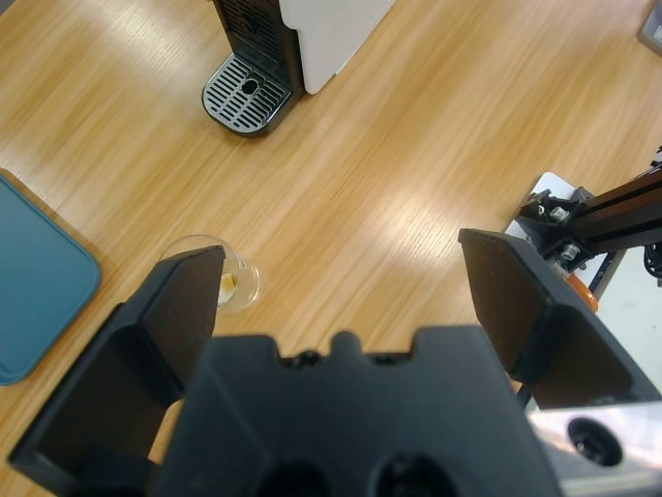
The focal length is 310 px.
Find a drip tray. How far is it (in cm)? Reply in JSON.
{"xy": [242, 97], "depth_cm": 33.7}
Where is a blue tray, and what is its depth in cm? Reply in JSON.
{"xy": [49, 274], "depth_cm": 33.2}
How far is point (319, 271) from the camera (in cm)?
34.3
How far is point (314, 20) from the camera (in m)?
0.272
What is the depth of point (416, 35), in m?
0.380
